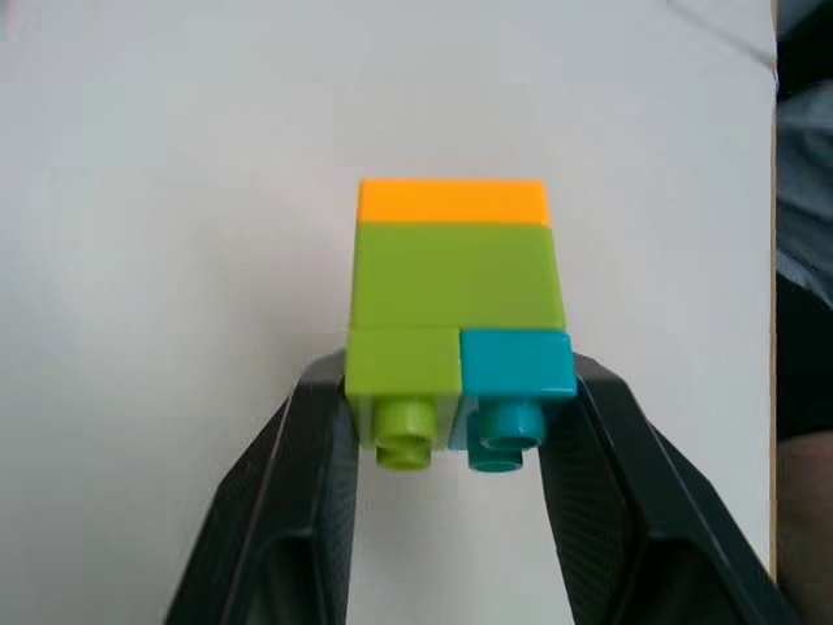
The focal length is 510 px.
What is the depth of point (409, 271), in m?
0.081
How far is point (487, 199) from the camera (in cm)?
8.8
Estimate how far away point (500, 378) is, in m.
0.071
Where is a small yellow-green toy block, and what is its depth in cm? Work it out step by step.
Location: (404, 374)
Endpoints: (348, 399), (458, 399)
Size in pixels = 458 - 348 = 110 px
Physical size: about 1.6 cm
Depth = focal length * physical size / size in pixels = 510 * 1.6 / 110 = 7.4 cm
